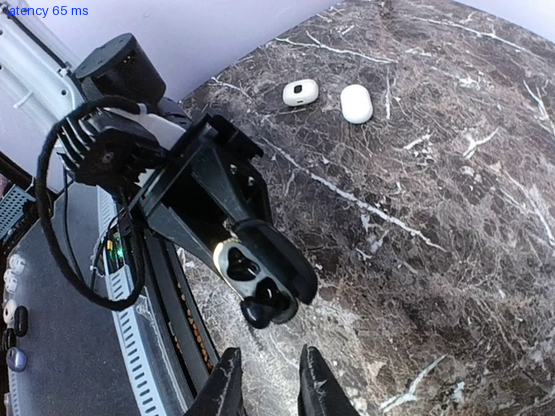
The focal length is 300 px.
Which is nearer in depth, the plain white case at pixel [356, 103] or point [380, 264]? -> Point [380, 264].
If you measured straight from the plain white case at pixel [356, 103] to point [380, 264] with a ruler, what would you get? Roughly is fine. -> Around 8 in.
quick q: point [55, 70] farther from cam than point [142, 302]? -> No.
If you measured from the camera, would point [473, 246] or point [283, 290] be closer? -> Point [283, 290].
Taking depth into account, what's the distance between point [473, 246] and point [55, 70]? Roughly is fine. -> Around 17 in.
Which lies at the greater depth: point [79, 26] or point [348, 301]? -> Point [79, 26].
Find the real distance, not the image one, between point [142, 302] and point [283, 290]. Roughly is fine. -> Around 11 in.
